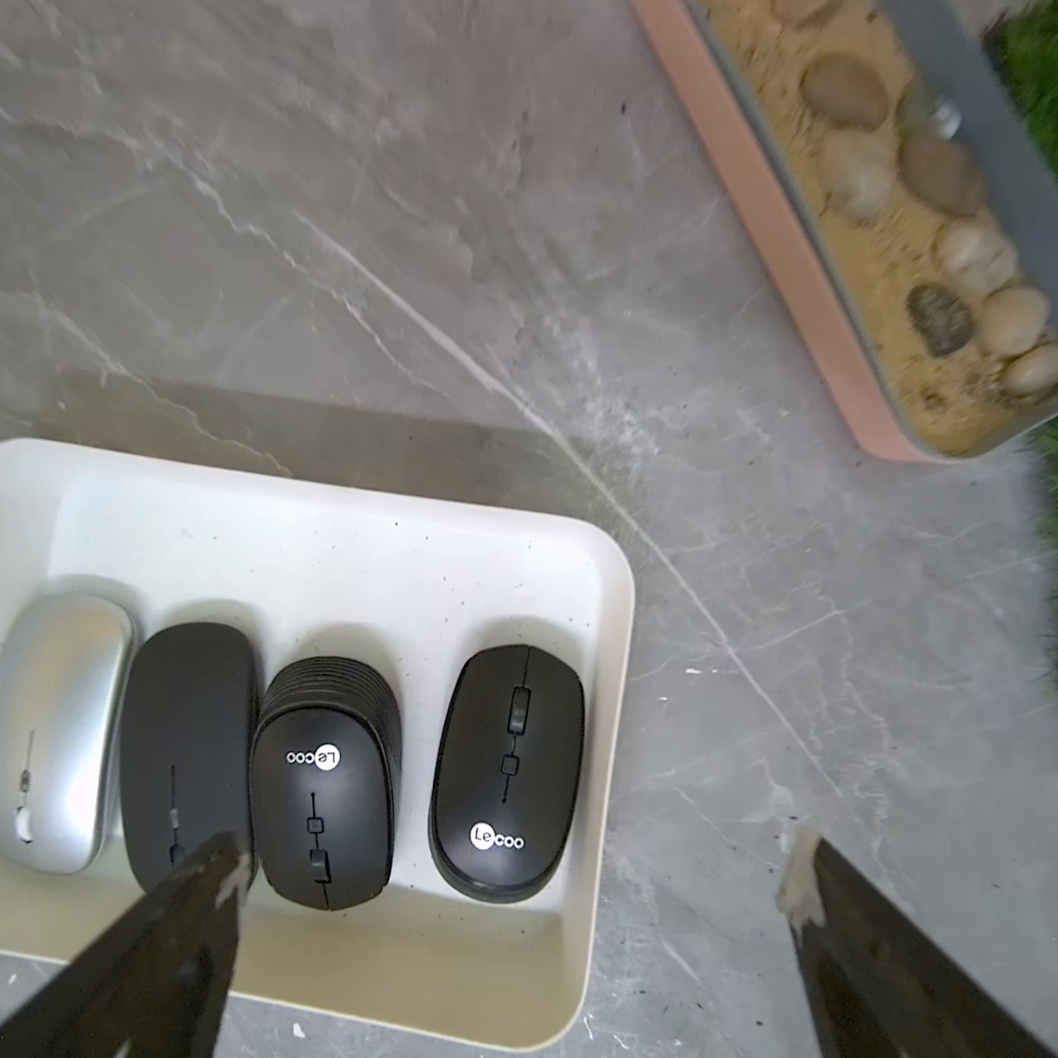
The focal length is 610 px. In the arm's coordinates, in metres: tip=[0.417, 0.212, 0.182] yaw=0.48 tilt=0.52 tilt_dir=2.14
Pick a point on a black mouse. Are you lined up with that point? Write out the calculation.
Black mouse: pixel (506, 779)
Going straight down, the gripper lands at: (513, 668)
Offset right in the image ≈ -0.002 m
Offset up in the image ≈ -0.039 m
Image right, in the arm's axes = (cos(yaw), sin(yaw)) = (cos(0.48), sin(0.48)) = (0.887, 0.462)
Image up, in the arm's axes = (-sin(yaw), cos(yaw)) = (-0.462, 0.887)
Move = offset right * image right + offset up * image up = -0.002 * (0.887, 0.462) + (-0.039) * (-0.462, 0.887) = (0.016, -0.036) m
Goal = tip + move = (0.417, 0.212) + (0.016, -0.036) = (0.433, 0.176) m
Distance to move = sqrt(0.016^2 + (-0.036)^2) = 0.039 m
Lined up (within 0.02 m)? 0.039 >= 0.02, so no
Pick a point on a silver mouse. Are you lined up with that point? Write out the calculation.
Silver mouse: pixel (71, 636)
Going straight down, the gripper lands at: (513, 668)
Offset right in the image ≈ -0.190 m
Offset up in the image ≈ 0.009 m
Image right, in the arm's axes = (cos(yaw), sin(yaw)) = (cos(0.48), sin(0.48)) = (0.887, 0.462)
Image up, in the arm's axes = (-sin(yaw), cos(yaw)) = (-0.462, 0.887)
Move = offset right * image right + offset up * image up = -0.190 * (0.887, 0.462) + 0.009 * (-0.462, 0.887) = (-0.173, -0.080) m
Goal = tip + move = (0.417, 0.212) + (-0.173, -0.080) = (0.244, 0.132) m
Distance to move = sqrt((-0.173)^2 + (-0.080)^2) = 0.191 m
Lined up (within 0.02 m)? 0.191 >= 0.02, so no
